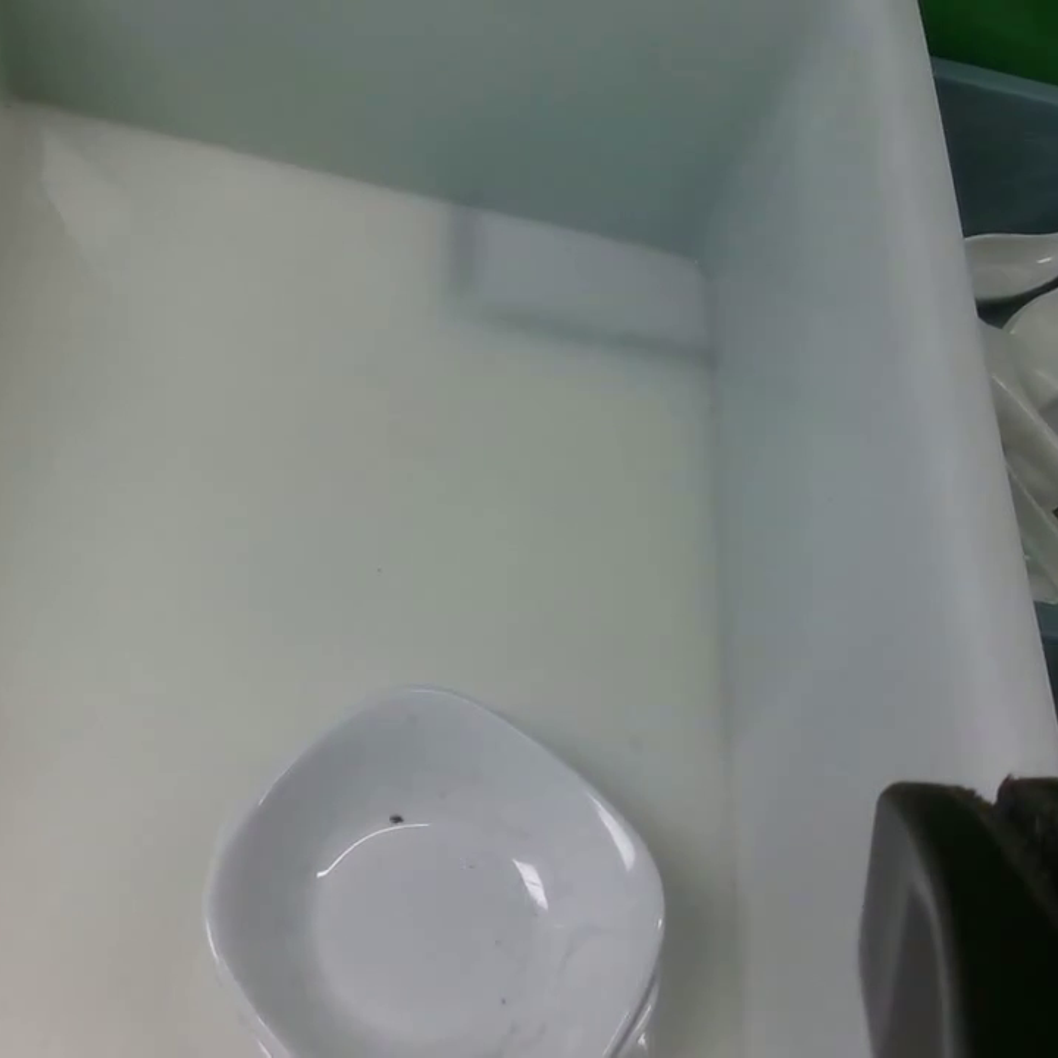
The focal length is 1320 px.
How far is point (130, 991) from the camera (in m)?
0.391
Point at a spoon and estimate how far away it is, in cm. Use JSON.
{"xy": [1019, 262], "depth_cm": 63.9}
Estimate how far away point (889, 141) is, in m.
0.474
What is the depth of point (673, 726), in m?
0.483
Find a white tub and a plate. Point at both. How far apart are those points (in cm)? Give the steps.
White tub: at (12, 509), depth ≈ 47.0 cm
Plate: at (437, 883), depth ≈ 43.0 cm
Gap in the image plane ≈ 19.4 cm
Depth gap = 47.0 − 43.0 = 4.0 cm
Straight-line distance = √(gap in the image plane² + depth gap²) = √(19.4² + 4.0²) = 19.8 cm
